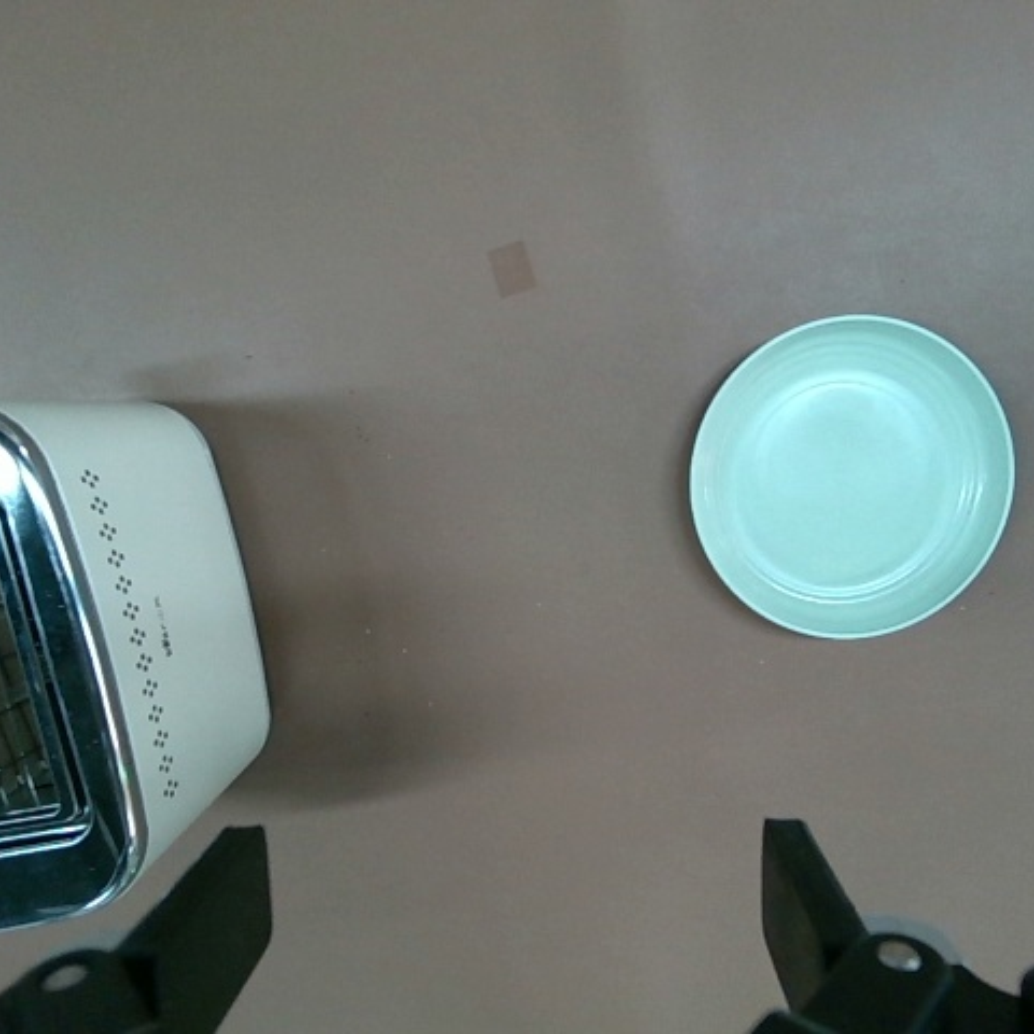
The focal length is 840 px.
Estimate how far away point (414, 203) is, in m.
0.515
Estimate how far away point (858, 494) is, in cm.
52.9
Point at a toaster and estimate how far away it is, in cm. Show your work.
Pixel: (72, 677)
Edges: (73, 406), (73, 914)
Apparent size = 914 - 406 = 508 px
Real size ~ 24.7 cm
Distance = focal length * real size / apparent size = 840 * 24.7 / 508 = 40.8 cm
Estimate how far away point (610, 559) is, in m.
0.545
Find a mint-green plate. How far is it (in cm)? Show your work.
Pixel: (851, 462)
Edges: (692, 476), (1013, 476)
Apparent size = 1013 - 692 = 321 px
Real size ~ 20.0 cm
Distance = focal length * real size / apparent size = 840 * 20.0 / 321 = 52.3 cm
